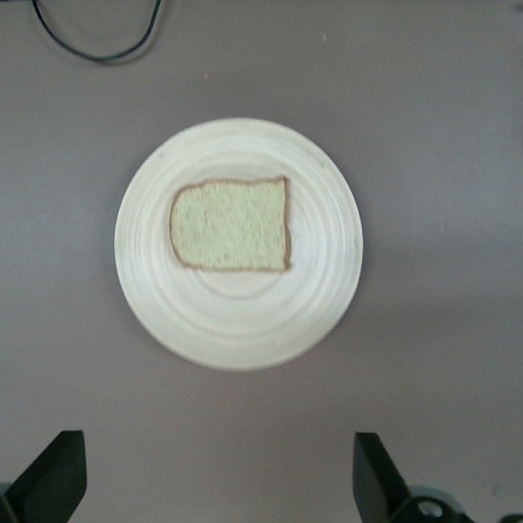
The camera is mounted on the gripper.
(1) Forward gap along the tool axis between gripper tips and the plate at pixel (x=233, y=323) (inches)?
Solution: 16.8
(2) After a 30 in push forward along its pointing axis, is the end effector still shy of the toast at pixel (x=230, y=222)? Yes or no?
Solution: no
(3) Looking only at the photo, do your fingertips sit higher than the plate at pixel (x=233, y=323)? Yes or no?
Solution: no
